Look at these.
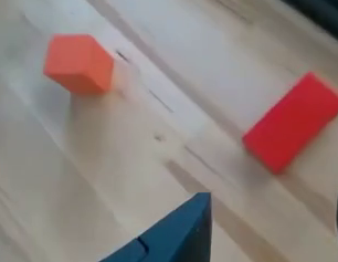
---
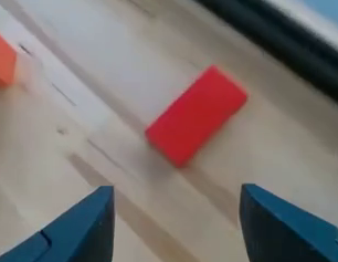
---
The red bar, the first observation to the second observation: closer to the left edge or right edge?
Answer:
Left edge.
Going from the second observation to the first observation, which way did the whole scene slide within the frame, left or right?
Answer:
Right.
